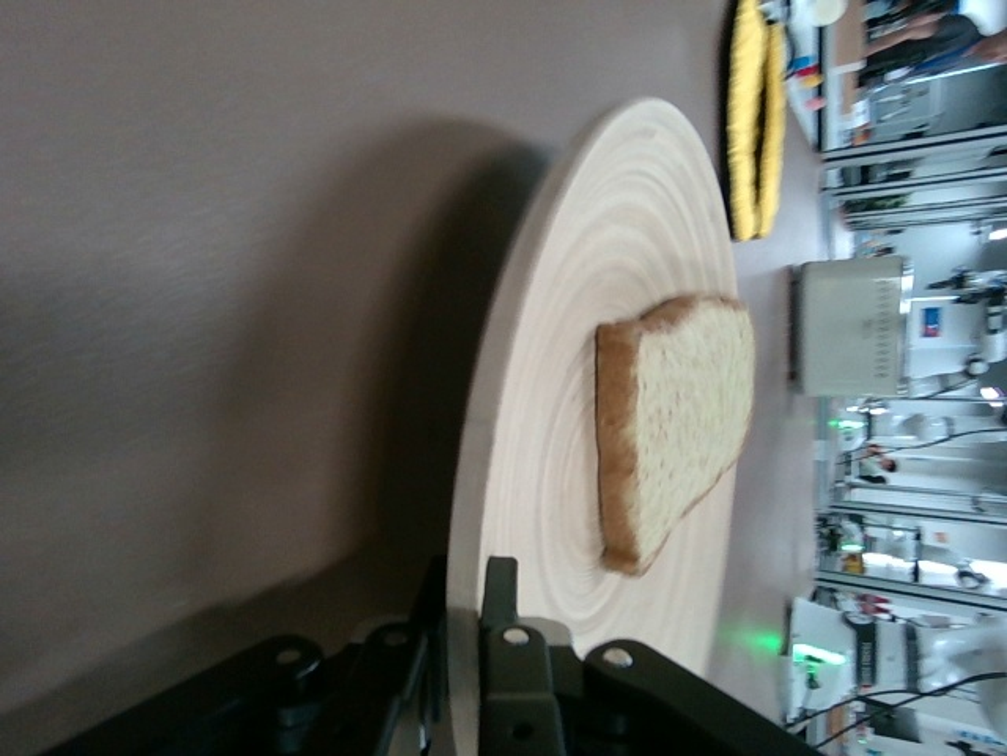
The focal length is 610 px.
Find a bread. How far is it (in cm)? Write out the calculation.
Position in the image: (677, 427)
Endpoints: (675, 300), (675, 526)
Apparent size = 526 - 300 = 226 px
True size ≈ 11.1 cm
Distance from the camera = focal length * true size / apparent size = 610 * 11.1 / 226 = 30.0 cm
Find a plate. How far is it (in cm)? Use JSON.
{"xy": [630, 284], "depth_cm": 26.7}
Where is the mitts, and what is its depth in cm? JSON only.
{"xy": [754, 118], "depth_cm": 61.8}
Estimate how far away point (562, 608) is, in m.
0.242
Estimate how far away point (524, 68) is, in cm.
24.0
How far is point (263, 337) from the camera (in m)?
0.138
